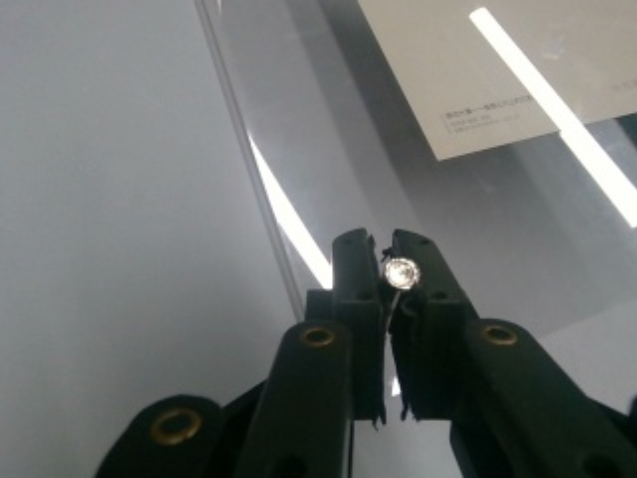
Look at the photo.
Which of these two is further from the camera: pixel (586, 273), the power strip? Not found
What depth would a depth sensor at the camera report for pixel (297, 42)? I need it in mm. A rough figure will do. 201
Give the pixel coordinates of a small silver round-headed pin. (399, 271)
